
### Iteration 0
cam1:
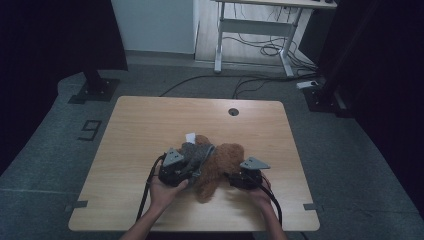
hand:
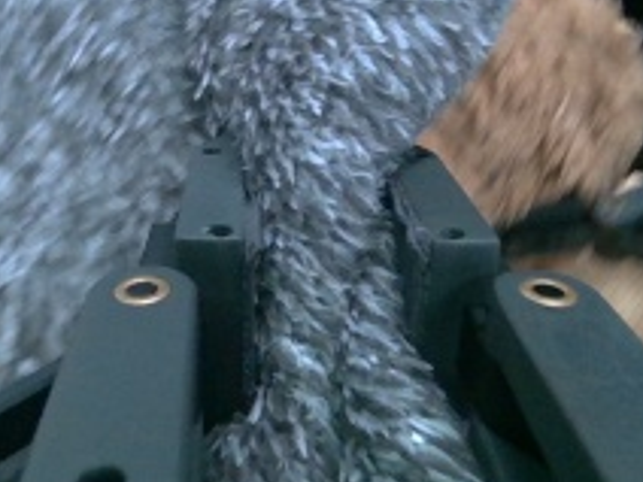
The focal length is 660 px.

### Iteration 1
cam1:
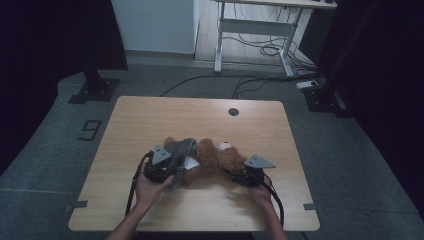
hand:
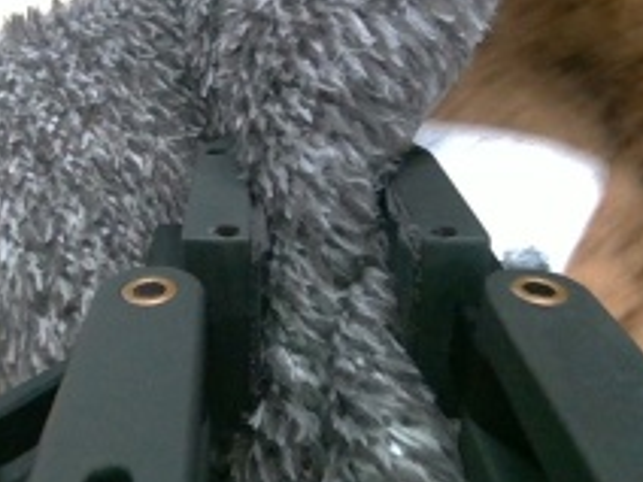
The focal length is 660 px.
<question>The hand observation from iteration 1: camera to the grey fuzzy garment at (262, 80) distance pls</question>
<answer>0.098 m</answer>
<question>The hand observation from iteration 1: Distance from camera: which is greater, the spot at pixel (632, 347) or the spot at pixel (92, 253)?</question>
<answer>the spot at pixel (92, 253)</answer>
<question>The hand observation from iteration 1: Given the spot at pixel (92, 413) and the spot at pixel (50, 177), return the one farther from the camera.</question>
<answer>the spot at pixel (50, 177)</answer>
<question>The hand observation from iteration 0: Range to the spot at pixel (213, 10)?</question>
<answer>0.110 m</answer>
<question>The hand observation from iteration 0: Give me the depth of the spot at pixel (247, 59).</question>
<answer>0.098 m</answer>
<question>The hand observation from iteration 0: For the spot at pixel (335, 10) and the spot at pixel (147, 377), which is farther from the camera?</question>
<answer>the spot at pixel (335, 10)</answer>
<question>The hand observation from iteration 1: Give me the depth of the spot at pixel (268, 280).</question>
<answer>0.092 m</answer>
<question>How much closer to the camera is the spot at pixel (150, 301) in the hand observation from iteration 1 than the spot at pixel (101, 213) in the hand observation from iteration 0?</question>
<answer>0.035 m</answer>
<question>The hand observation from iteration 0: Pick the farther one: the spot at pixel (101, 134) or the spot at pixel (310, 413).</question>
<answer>the spot at pixel (101, 134)</answer>
